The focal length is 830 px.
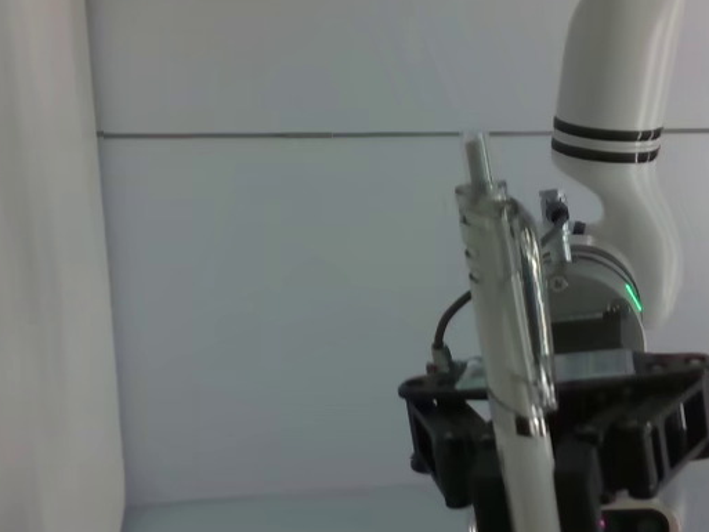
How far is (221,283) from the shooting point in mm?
820

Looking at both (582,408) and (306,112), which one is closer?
(582,408)

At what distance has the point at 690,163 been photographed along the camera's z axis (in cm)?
85.0

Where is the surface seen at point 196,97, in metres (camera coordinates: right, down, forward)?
(-0.141, -0.152, 0.757)

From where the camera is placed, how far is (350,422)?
88.6cm

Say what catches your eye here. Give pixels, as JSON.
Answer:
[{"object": "pen", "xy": [500, 343]}]

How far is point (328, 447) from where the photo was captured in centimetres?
89.4

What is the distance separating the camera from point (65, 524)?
1.850 ft

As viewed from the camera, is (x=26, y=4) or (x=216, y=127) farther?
(x=216, y=127)

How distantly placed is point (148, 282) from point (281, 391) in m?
0.176

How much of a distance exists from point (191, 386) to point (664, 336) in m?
0.511

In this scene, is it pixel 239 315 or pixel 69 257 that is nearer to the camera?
pixel 69 257

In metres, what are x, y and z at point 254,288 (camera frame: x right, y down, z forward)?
(-0.098, 0.022, 0.824)

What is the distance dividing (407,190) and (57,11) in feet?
1.157

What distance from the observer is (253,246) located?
2.657 feet

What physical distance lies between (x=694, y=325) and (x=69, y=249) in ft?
2.156

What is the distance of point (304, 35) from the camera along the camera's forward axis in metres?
0.747

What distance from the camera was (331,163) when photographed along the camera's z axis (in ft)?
2.593
